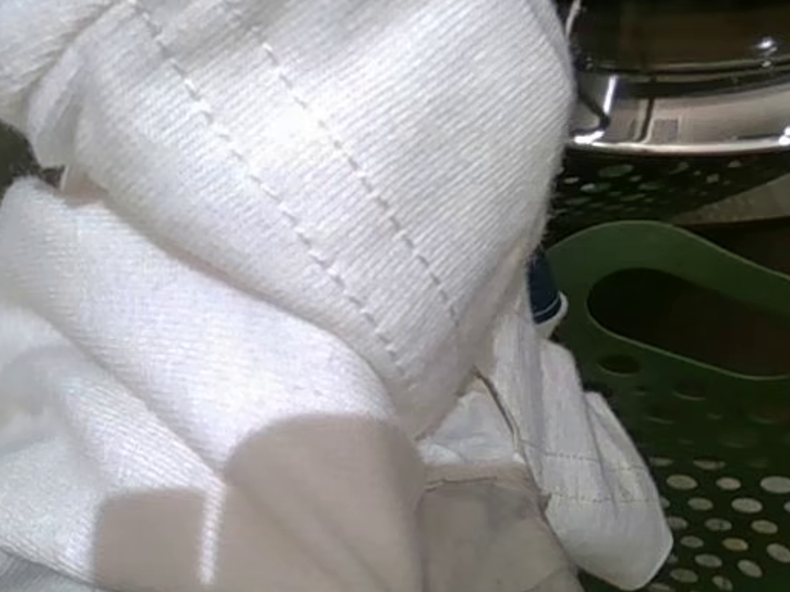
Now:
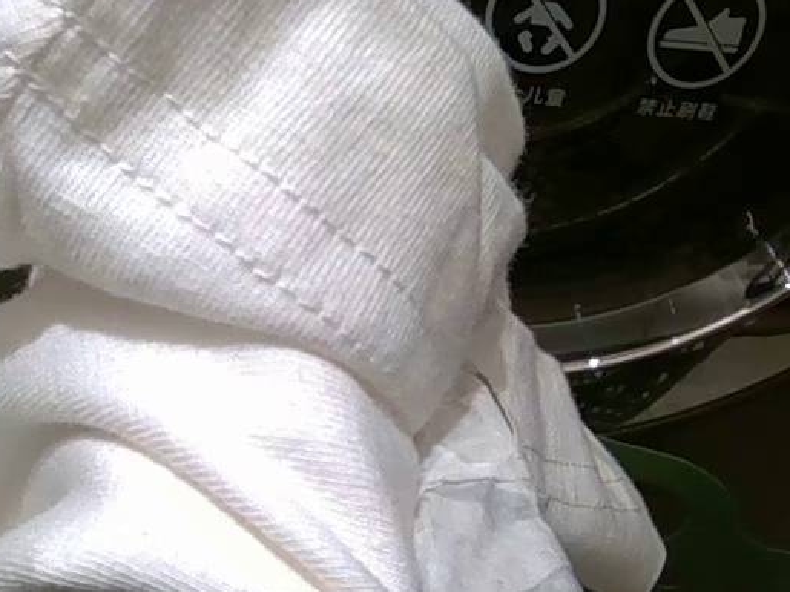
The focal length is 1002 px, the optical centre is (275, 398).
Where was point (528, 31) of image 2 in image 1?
out of view
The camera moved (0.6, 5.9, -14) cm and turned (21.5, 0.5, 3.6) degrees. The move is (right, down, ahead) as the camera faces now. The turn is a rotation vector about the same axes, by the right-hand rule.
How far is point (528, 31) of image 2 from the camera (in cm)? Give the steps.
In image 1: out of view, so can't triangulate
Depth by eye ≈ 44.0 cm
